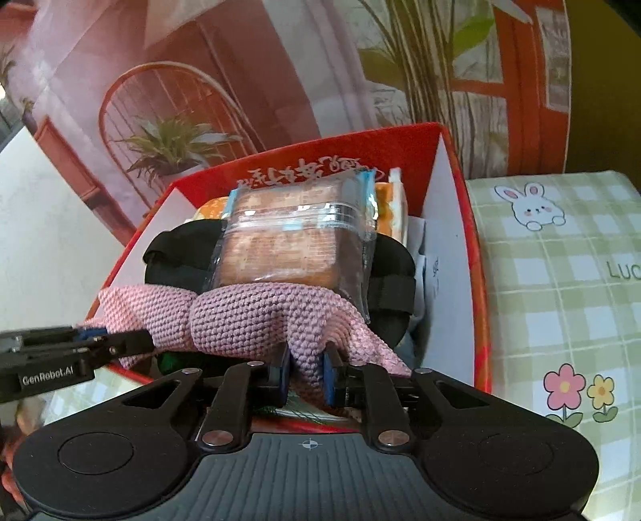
<question>Depth-wise, the surface at column 481, row 140 or the surface at column 434, row 38: which comes first? Answer in JSON.</question>
<answer>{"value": "surface at column 434, row 38"}</answer>
<question>Hey, which is nearer the camera, the surface at column 325, row 251 or the surface at column 265, row 299? Answer in JSON.</question>
<answer>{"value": "surface at column 265, row 299"}</answer>
<question>Estimate the camera's range to the surface at column 274, row 38. I need it in inches. Answer in JSON.</question>
<answer>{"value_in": 12.3}</answer>
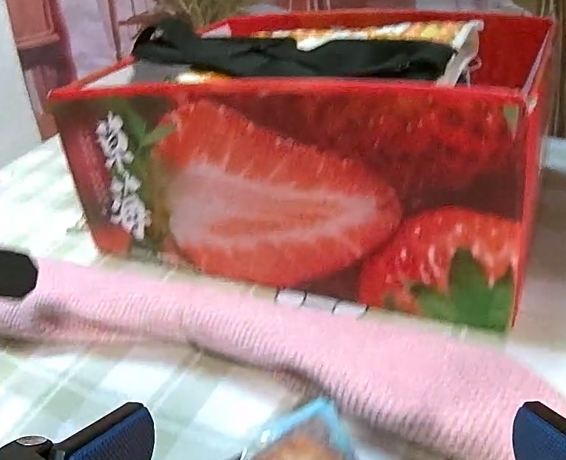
<question>Depth-wise, the surface at column 380, row 162 or the surface at column 81, row 339: which comes first? Answer in JSON.</question>
<answer>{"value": "surface at column 380, row 162"}</answer>
<question>Hey, which is nearer the camera, the surface at column 493, row 419 or the surface at column 369, row 427? Answer in JSON.</question>
<answer>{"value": "surface at column 493, row 419"}</answer>
<question>Estimate the camera's range to the surface at column 108, row 128. I need it in inches. Answer in JSON.</question>
<answer>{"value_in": 13.5}</answer>
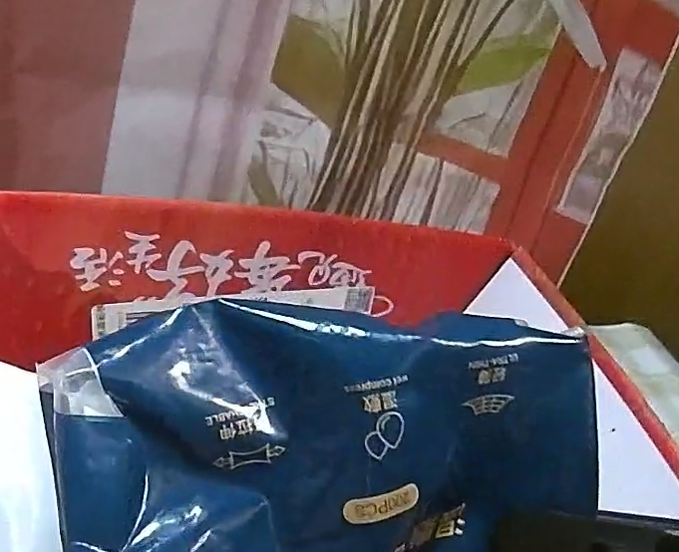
<question>Depth-wise, the surface at column 5, row 135 or the surface at column 657, row 73: which comes first? Answer in JSON.</question>
<answer>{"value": "surface at column 5, row 135"}</answer>
<question>Hey, which is nearer the camera, the surface at column 253, row 222 or the surface at column 69, row 119? Answer in JSON.</question>
<answer>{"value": "surface at column 253, row 222"}</answer>
<question>Estimate the camera's range to the surface at column 647, row 13. I need it in inches. Answer in JSON.</question>
<answer>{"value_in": 19.6}</answer>
